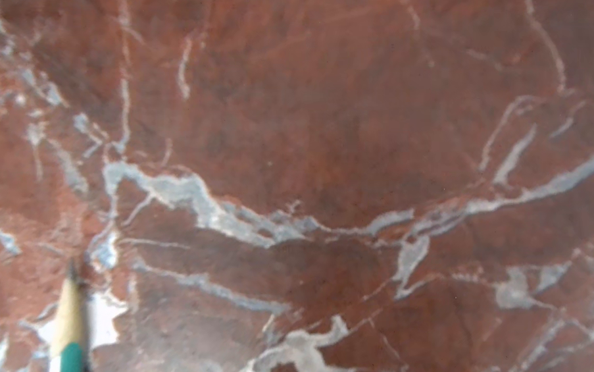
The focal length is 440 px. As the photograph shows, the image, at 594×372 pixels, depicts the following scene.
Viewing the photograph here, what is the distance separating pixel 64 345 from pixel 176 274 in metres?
0.028

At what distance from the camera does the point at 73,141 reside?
0.333 ft

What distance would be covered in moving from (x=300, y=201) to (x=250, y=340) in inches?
1.24

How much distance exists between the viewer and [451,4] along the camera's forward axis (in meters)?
0.089

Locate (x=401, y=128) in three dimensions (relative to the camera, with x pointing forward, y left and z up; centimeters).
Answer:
(9.2, -2.2, 1.1)

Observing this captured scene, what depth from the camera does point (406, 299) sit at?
9.3cm

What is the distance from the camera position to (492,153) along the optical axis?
0.293ft

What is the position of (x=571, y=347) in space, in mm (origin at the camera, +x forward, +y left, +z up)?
(89, -60, -33)

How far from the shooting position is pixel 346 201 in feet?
0.308

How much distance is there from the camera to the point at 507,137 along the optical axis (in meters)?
0.089

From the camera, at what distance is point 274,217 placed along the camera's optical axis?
9.6 centimetres

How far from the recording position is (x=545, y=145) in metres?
0.088

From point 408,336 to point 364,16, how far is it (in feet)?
0.207

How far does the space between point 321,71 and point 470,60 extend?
3.0cm

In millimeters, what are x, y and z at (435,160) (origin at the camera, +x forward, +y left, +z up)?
(91, -29, 5)

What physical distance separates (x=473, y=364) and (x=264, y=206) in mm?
56

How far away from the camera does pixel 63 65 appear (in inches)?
3.97
